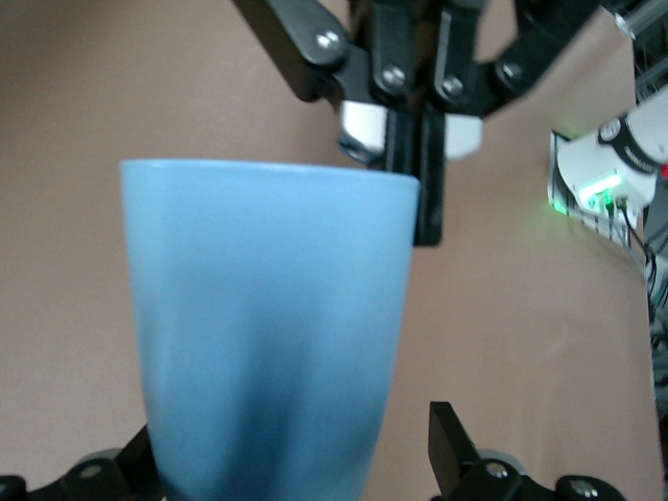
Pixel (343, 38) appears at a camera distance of 15.3 centimetres.
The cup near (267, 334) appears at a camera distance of 9.2 centimetres.
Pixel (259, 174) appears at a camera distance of 8.0 centimetres.
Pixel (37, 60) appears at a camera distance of 50.7 centimetres.
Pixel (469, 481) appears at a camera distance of 10.0 centimetres.
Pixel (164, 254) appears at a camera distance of 8.4 centimetres.
